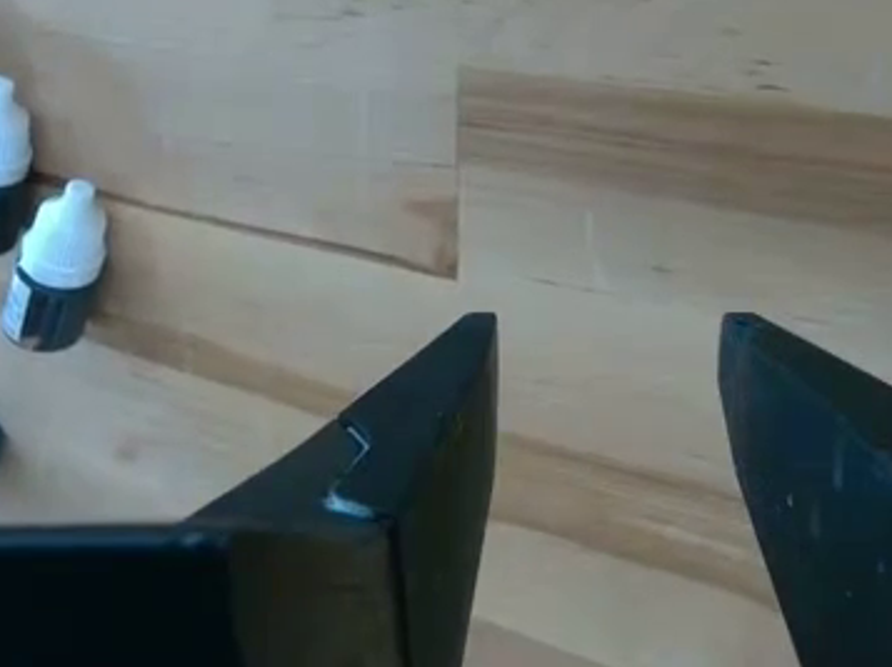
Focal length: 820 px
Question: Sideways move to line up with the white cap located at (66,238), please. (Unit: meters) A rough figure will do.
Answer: left: 0.13 meters

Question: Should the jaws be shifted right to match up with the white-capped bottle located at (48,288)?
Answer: no

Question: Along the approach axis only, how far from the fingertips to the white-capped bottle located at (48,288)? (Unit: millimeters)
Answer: 80 millimeters

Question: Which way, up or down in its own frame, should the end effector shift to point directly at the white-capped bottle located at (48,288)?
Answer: down

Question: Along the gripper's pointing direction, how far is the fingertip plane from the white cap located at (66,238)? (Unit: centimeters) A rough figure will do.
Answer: 8 centimeters

